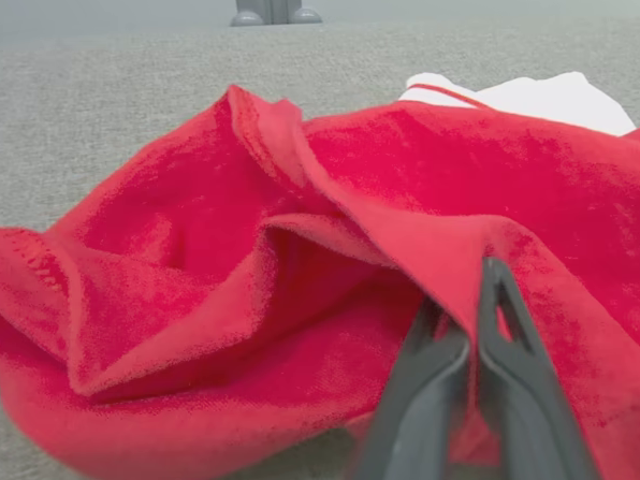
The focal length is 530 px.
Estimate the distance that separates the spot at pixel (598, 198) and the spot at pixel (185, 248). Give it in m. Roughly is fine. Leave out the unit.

0.13

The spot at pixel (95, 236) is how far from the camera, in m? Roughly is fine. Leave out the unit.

0.18

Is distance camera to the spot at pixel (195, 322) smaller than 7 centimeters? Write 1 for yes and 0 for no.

0

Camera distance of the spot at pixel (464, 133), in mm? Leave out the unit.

159

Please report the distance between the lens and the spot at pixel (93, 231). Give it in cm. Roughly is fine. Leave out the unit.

18

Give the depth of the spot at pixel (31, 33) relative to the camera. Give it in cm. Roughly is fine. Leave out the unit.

63

